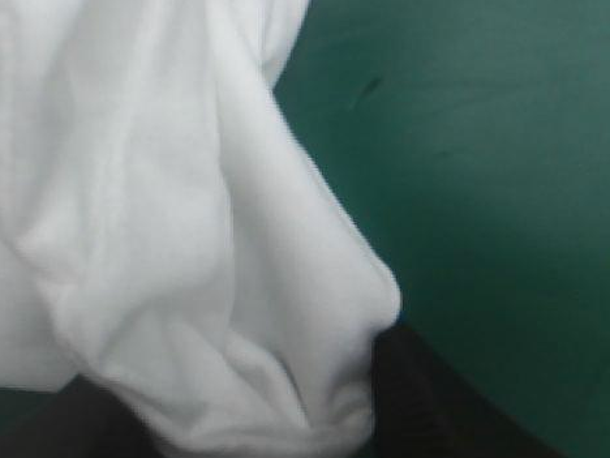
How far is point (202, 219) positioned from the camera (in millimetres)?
97

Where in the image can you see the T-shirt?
(111, 174)

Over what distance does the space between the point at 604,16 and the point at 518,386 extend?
0.223 feet

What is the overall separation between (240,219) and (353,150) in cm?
2.4

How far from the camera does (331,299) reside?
0.105 m

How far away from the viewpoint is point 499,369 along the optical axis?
12.6 centimetres

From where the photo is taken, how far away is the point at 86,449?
0.076 meters

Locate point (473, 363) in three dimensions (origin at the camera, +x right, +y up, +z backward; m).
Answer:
(0.032, -0.025, -0.126)

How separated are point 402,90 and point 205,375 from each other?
2.25 inches

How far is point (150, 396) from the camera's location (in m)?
0.099

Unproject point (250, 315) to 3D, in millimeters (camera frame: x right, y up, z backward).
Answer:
(-9, -15, -110)

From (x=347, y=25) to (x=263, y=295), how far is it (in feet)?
0.155

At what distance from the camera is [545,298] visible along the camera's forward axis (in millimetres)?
122

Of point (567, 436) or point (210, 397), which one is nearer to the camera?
point (210, 397)

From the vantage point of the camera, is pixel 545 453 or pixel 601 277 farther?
pixel 601 277

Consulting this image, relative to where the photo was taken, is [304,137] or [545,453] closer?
[545,453]

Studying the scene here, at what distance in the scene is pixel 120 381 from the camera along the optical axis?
0.093m

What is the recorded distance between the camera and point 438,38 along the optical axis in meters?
0.107
